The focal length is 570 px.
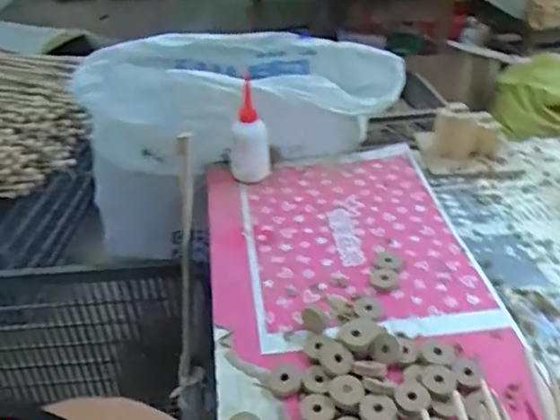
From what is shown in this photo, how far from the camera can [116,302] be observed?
1.20 meters

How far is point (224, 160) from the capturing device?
3.139 feet

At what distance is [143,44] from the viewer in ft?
3.35

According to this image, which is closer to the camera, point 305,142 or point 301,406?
point 301,406

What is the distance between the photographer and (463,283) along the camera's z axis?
0.72 metres

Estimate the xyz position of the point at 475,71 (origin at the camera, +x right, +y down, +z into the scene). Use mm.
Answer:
(725, -515, 2101)

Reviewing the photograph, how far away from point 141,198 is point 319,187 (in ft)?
1.17

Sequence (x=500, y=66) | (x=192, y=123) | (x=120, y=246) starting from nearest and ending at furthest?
(x=192, y=123) → (x=120, y=246) → (x=500, y=66)

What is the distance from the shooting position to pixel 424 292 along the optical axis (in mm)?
708

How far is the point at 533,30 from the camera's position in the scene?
210.5 cm

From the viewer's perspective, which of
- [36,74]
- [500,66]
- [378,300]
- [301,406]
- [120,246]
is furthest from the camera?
[500,66]

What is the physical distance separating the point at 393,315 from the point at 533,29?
1.82m

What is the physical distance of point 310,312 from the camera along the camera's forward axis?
2.242 ft

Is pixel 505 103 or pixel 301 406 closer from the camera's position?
pixel 301 406

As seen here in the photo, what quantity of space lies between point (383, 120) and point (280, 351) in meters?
1.25

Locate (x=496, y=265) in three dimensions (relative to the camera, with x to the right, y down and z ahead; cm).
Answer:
(28.6, 7.3, 74.7)

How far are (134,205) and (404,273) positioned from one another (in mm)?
560

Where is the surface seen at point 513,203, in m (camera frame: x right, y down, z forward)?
(0.351, -0.010, 0.850)

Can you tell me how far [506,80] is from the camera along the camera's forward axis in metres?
2.10

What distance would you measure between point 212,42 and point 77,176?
37.16 inches

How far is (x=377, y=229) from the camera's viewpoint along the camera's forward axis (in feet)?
2.66

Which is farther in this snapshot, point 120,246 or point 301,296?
point 120,246

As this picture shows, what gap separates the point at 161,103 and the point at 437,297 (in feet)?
1.87
